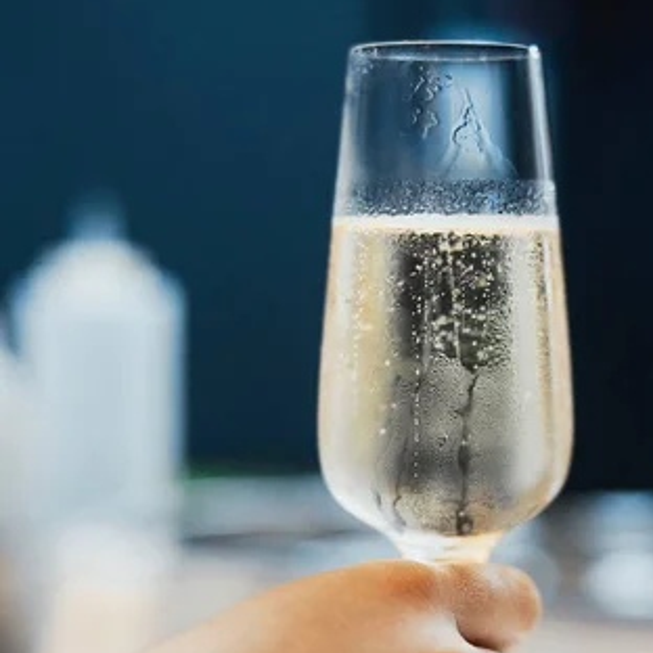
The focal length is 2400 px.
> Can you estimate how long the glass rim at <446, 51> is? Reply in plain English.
About 1.7 in.
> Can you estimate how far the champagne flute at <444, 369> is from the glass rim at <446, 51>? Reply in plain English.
Somewhere around 2.9 in.
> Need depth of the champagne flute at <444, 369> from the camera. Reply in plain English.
21.6 in, roughly.
